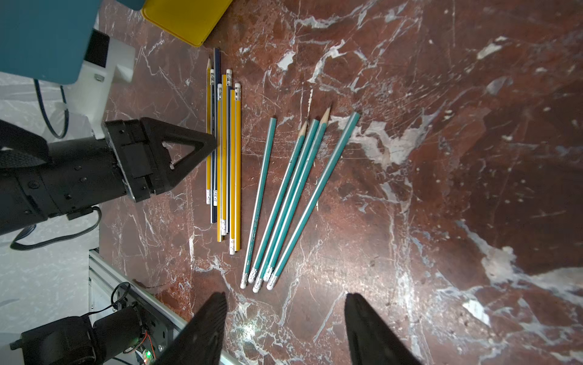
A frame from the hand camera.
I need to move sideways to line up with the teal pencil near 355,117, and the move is 58 millimetres to the right.
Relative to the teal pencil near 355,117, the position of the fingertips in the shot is lower.
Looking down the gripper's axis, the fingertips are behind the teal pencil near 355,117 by 115 millimetres.
